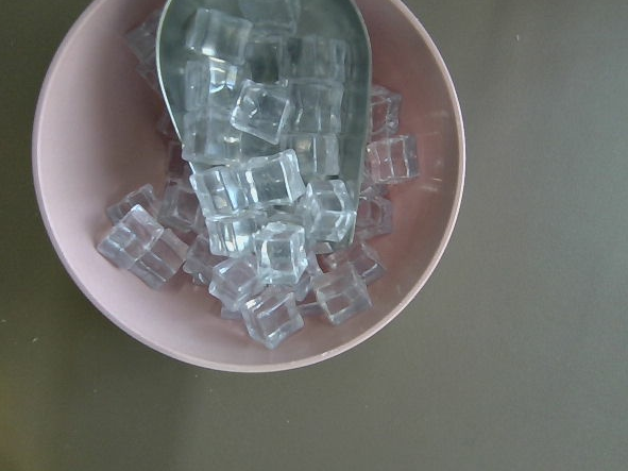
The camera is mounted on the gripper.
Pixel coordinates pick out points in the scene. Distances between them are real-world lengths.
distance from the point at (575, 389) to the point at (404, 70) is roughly 25 cm
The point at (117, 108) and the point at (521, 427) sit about 33 cm from each other.
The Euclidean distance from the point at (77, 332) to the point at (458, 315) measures 26 cm.
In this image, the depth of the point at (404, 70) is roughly 25 cm.
